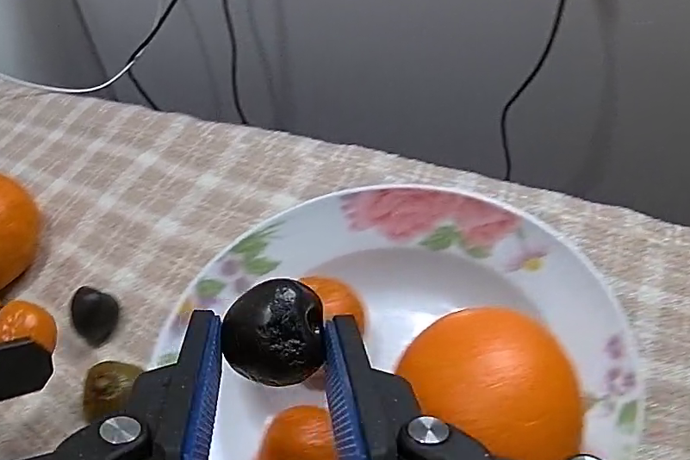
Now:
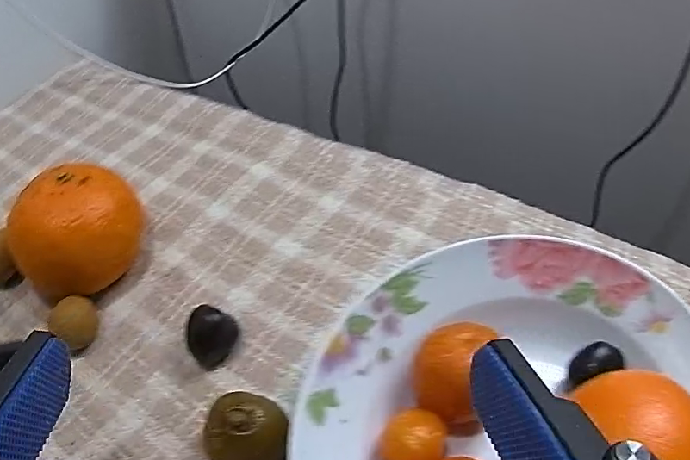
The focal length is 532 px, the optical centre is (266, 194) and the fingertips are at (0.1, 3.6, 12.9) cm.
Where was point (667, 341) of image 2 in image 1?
[543, 278]
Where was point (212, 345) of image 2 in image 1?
[95, 323]
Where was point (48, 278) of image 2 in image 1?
out of view
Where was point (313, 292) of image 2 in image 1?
[188, 265]
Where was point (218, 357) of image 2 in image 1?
[102, 334]
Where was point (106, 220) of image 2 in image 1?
out of view
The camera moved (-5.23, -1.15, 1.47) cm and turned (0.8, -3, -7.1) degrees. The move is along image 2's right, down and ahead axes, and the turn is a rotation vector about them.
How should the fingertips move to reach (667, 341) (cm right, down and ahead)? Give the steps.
In image 1: (543, 278)
Lens distortion: too large to triangulate
Depth by eye ≈ 16.9 cm
Right of the camera ≈ 16.7 cm
Down from the camera ≈ 6.1 cm
From the fingertips = (right, down, depth) − fingertips = (16.7, 6.1, 16.9) − (0.1, 3.6, 12.9) = (16.6, 2.5, 4.0) cm
If I closed now, would that point be between the fingertips? no
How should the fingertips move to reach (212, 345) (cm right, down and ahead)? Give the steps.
In image 1: (95, 323)
Lens distortion: too large to triangulate
Depth by eye ≈ 22.1 cm
Right of the camera ≈ -2.3 cm
Down from the camera ≈ 6.5 cm
From the fingertips = (right, down, depth) − fingertips = (-2.3, 6.5, 22.1) − (0.1, 3.6, 12.9) = (-2.4, 2.9, 9.2) cm
If I closed now, would that point be between the fingertips? no
